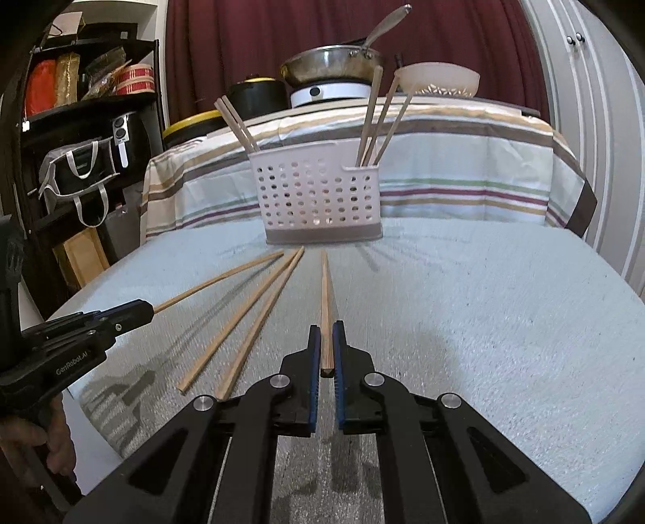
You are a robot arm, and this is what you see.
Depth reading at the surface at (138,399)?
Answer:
Approximately 14.4 centimetres.
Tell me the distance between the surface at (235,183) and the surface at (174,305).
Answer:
Approximately 43.5 centimetres.
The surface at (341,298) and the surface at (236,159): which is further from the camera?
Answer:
The surface at (236,159).
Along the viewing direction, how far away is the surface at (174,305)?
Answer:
Approximately 26.2 centimetres.
